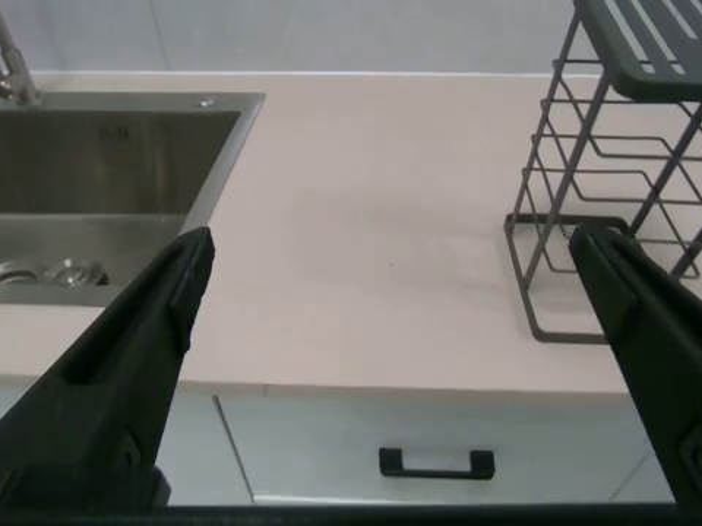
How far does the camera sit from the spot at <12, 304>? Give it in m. 0.407
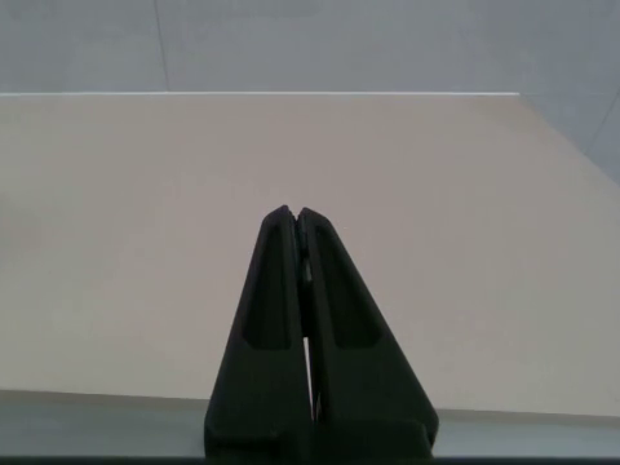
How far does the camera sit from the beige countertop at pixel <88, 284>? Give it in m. 0.389
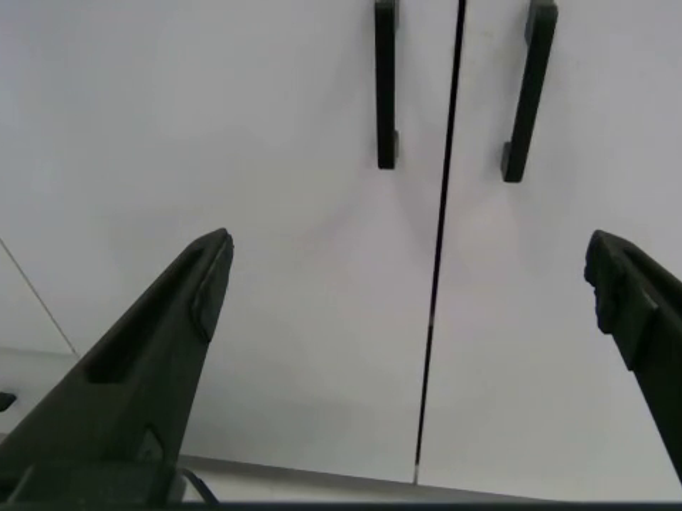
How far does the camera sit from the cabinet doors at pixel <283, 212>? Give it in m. 0.334
